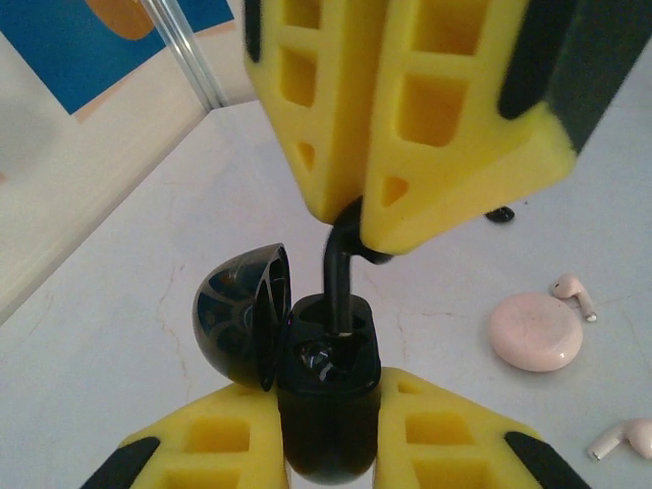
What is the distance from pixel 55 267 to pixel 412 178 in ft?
2.04

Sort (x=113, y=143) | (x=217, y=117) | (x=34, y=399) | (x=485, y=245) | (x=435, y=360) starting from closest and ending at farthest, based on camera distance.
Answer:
(x=435, y=360)
(x=485, y=245)
(x=34, y=399)
(x=113, y=143)
(x=217, y=117)

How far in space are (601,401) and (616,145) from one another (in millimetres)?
233

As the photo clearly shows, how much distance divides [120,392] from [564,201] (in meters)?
0.39

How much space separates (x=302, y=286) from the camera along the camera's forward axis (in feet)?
1.12

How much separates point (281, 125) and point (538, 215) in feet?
0.94

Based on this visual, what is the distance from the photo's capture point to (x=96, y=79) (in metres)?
0.61

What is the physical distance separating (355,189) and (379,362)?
3.5 centimetres

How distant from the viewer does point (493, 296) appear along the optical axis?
0.27 metres

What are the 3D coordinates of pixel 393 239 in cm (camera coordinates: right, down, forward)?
(1.2, -0.1, 7.3)

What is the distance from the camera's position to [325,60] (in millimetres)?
70

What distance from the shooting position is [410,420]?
2.63 inches

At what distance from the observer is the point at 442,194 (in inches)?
2.41

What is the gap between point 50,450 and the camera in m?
0.31

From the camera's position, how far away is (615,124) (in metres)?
0.35

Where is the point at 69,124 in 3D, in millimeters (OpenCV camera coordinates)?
(-374, -173, 577)

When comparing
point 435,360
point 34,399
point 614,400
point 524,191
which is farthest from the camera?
point 34,399

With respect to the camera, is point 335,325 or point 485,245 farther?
point 485,245

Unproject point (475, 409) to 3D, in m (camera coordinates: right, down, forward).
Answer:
(0.025, 0.028, 0.068)

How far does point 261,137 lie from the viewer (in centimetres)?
60.4

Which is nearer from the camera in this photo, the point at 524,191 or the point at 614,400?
the point at 524,191

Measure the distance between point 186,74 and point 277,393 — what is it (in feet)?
2.72
